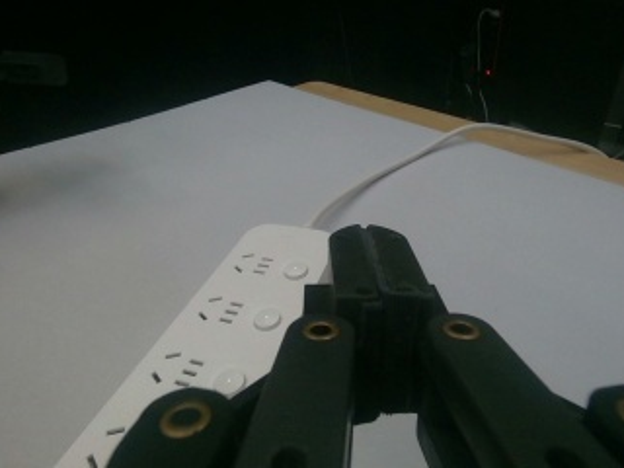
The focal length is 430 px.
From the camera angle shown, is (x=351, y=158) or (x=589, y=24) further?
(x=589, y=24)

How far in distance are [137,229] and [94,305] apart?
3.73 inches

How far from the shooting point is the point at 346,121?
1.839 feet

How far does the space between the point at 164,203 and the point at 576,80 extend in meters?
1.890

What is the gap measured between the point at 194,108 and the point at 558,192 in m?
0.513

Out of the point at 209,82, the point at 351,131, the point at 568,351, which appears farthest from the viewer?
the point at 209,82

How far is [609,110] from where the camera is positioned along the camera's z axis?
1709 millimetres

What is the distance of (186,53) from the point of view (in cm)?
76.7

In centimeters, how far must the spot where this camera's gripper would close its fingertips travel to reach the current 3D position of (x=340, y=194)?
27.6

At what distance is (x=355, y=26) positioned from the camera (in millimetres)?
1374

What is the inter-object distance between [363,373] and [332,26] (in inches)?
54.77

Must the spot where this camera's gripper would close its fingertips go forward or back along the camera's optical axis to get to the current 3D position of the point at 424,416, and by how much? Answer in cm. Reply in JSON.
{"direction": "back", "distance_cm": 3.9}

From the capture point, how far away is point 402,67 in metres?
1.625

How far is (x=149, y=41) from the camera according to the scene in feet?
2.305

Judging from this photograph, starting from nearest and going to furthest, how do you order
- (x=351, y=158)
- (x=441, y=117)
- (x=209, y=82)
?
(x=351, y=158), (x=441, y=117), (x=209, y=82)

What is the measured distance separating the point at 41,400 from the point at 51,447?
3.3cm

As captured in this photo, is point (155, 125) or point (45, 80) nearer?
point (45, 80)

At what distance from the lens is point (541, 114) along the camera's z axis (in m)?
1.856

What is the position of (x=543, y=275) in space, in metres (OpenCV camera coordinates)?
(0.161, 0.029, 0.292)

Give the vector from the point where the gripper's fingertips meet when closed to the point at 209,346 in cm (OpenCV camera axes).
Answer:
(-6.3, 5.1, 10.7)

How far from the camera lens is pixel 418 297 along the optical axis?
78 millimetres

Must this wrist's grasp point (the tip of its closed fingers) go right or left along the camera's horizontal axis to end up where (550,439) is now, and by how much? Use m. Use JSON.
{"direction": "right", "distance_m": 0.017}

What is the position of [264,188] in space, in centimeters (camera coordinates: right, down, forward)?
(-4.7, -4.5, 41.9)

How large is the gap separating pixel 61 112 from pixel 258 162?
0.350 meters

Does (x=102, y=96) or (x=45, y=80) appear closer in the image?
(x=45, y=80)

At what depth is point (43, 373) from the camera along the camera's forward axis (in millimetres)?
250

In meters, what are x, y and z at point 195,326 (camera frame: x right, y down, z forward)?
(-0.063, 0.050, 0.231)
